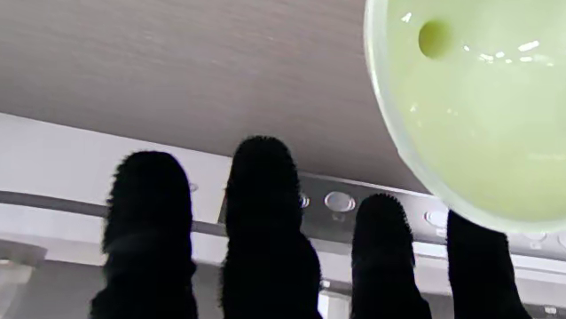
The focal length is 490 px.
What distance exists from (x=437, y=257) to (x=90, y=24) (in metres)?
0.330

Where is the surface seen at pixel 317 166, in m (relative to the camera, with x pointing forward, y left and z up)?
(0.428, -0.032, -0.006)

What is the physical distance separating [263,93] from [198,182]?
13.9 centimetres

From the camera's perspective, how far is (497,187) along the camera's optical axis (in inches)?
5.62

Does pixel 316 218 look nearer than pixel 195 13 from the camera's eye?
No

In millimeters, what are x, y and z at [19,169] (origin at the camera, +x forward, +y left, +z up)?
(418, 202, -7)

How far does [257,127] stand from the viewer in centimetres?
36.6

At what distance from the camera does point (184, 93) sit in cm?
33.5

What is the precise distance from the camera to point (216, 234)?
405 millimetres

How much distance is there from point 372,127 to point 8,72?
24.4 centimetres

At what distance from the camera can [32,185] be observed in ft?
1.354

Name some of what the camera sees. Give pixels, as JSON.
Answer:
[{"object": "funnel", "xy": [532, 32]}]

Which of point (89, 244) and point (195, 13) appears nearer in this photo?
point (195, 13)

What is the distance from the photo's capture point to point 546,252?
448 millimetres

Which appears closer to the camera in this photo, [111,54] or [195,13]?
[195,13]

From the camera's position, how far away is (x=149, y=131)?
1.356ft

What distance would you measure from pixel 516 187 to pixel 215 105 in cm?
23.5

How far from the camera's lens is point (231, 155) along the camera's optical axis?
431 mm
